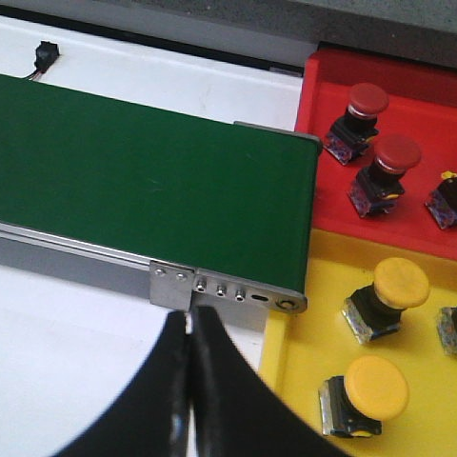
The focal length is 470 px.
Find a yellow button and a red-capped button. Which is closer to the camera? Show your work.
Yellow button: pixel (374, 383), depth ≈ 28.2 cm
Red-capped button: pixel (367, 97), depth ≈ 42.8 cm
Compare the depths: 28.2 < 42.8
Closer to the camera: yellow button
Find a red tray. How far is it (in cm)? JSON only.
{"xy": [444, 109], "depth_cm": 53.6}
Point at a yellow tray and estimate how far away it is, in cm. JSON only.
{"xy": [310, 347], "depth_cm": 37.1}
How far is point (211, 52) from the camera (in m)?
0.570
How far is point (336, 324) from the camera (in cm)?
38.4
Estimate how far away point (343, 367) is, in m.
0.363
